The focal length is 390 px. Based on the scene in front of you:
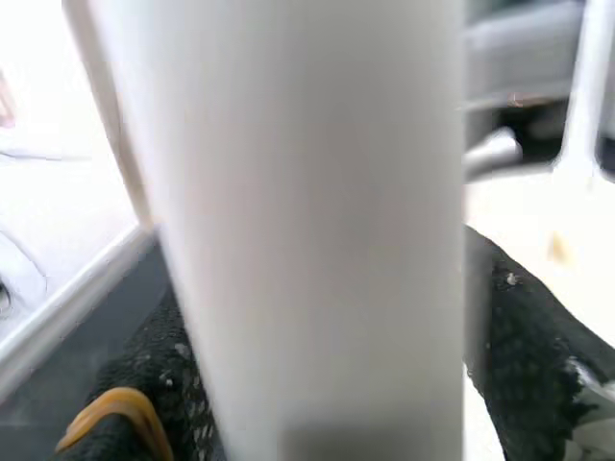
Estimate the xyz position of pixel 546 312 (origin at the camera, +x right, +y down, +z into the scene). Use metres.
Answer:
(0.038, 0.014, 0.061)

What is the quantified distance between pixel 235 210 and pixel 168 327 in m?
0.025

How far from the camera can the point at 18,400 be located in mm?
296

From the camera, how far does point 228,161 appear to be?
50mm

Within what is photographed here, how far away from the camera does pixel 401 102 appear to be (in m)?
0.045

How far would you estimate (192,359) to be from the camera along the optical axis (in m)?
0.061

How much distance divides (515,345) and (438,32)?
0.051 m

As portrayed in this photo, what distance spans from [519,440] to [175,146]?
7.2 centimetres

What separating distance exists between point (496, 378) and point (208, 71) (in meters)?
0.069

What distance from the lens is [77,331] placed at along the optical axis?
1.179 feet

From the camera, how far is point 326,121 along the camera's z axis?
0.151 feet

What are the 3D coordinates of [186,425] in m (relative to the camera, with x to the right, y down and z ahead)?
(-0.020, 0.032, 0.061)

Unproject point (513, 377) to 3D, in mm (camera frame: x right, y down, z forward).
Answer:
(35, 26, 65)

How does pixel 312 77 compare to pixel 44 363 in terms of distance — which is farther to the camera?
pixel 44 363

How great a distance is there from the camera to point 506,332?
65 millimetres

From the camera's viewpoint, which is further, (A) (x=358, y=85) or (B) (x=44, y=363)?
(B) (x=44, y=363)

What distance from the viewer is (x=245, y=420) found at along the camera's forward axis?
0.200 feet

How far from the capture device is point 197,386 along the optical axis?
2.42 inches

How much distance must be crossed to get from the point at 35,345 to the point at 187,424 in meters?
0.380

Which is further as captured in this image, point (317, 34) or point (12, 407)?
point (12, 407)
